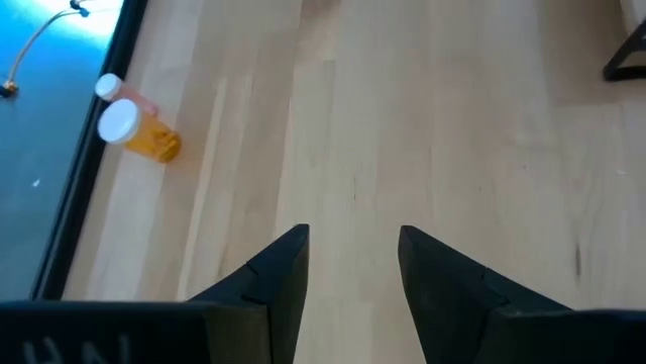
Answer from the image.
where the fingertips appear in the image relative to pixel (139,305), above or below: above
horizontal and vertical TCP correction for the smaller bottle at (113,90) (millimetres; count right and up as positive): (-231, +33)
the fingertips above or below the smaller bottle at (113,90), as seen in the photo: below
